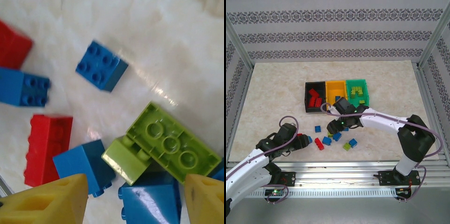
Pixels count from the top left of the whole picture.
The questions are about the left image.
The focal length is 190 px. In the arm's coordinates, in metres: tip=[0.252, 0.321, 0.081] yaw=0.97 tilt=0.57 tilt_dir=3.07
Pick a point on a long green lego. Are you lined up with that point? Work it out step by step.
Long green lego: at (172, 146)
Going straight down, the gripper lands at: (154, 163)
Gap right in the picture ≈ 0.014 m
Gap up in the picture ≈ 0.012 m
Picture right, in the arm's axes = (cos(yaw), sin(yaw)) = (cos(0.97), sin(0.97)) = (0.565, 0.825)
Picture up, in the arm's axes = (-sin(yaw), cos(yaw)) = (-0.825, 0.565)
Move = gap right * picture right + gap up * picture up = 0.014 * (0.565, 0.825) + 0.012 * (-0.825, 0.565) = (-0.002, 0.018) m
Goal = tip + move = (0.252, 0.321) + (-0.002, 0.018) = (0.250, 0.339) m
Length of the move = sqrt((-0.002)^2 + 0.018^2) = 0.018 m
Lined up (within 0.02 m)? 0.018 < 0.02, so yes
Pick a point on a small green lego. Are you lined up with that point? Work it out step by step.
Small green lego: at (125, 161)
Going straight down, the gripper lands at: (154, 163)
Gap right in the picture ≈ -0.020 m
Gap up in the picture ≈ 0.002 m
Picture right, in the arm's axes = (cos(yaw), sin(yaw)) = (cos(0.97), sin(0.97)) = (0.565, 0.825)
Picture up, in the arm's axes = (-sin(yaw), cos(yaw)) = (-0.825, 0.565)
Move = gap right * picture right + gap up * picture up = -0.020 * (0.565, 0.825) + 0.002 * (-0.825, 0.565) = (-0.013, -0.015) m
Goal = tip + move = (0.252, 0.321) + (-0.013, -0.015) = (0.239, 0.306) m
Length of the move = sqrt((-0.013)^2 + (-0.015)^2) = 0.01985 m
Lined up (within 0.02 m)? 0.01985 < 0.02, so yes
